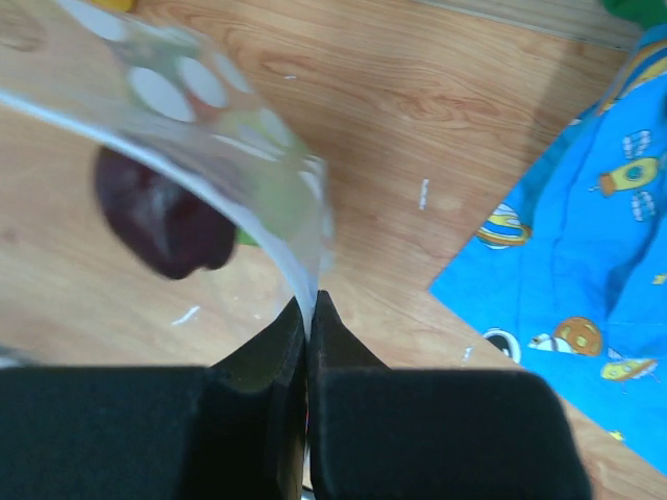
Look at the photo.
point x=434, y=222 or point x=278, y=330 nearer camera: point x=278, y=330
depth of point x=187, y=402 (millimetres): 32
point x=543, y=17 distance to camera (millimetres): 304
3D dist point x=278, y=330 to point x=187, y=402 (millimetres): 71
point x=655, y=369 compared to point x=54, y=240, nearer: point x=655, y=369
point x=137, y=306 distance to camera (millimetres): 397
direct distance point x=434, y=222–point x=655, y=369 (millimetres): 212
